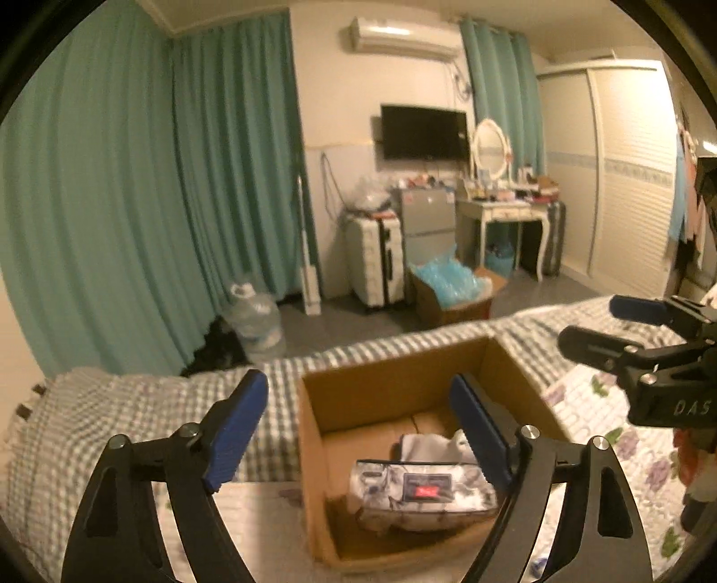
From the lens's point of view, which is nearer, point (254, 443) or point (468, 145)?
point (254, 443)

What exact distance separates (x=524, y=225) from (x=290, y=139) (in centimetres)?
205.6

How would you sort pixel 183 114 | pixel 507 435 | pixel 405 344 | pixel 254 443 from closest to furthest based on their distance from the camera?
pixel 507 435, pixel 254 443, pixel 405 344, pixel 183 114

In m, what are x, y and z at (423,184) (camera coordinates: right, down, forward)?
(0.444, -0.789, 1.697)

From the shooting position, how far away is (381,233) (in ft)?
5.260

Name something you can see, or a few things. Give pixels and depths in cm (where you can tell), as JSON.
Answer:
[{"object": "box", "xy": [309, 453]}, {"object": "wall TV", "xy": [424, 132], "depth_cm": 170.1}, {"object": "suitcase", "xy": [374, 260], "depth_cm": 167.2}, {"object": "pouch", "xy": [424, 496], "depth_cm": 16.4}]

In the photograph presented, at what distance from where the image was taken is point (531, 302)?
1739 millimetres

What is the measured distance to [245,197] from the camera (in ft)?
5.738

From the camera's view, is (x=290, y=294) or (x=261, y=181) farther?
(x=290, y=294)

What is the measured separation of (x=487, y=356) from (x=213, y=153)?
2.014 meters

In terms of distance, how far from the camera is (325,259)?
2026mm

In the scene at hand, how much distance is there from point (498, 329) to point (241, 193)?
184.0cm

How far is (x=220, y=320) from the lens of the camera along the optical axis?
1845mm

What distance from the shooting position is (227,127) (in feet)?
4.848

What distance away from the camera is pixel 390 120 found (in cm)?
161.8

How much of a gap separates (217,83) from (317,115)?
82.3cm

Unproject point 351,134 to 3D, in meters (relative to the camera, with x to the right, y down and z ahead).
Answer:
(-0.037, -1.173, 1.682)

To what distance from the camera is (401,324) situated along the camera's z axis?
1732 mm
